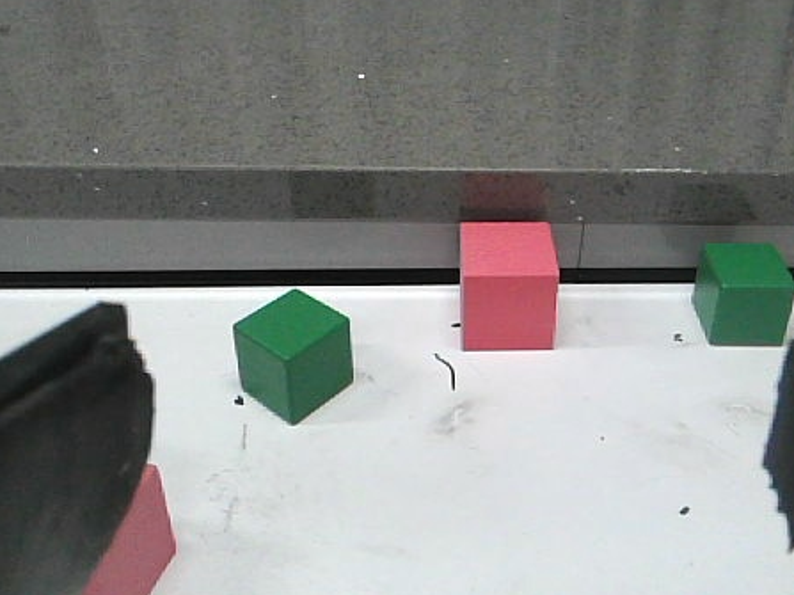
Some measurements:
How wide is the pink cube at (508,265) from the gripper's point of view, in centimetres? roughly 5.8 centimetres
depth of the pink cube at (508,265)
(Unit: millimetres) roughly 535 millimetres
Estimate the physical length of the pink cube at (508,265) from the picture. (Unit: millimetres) roughly 81 millimetres
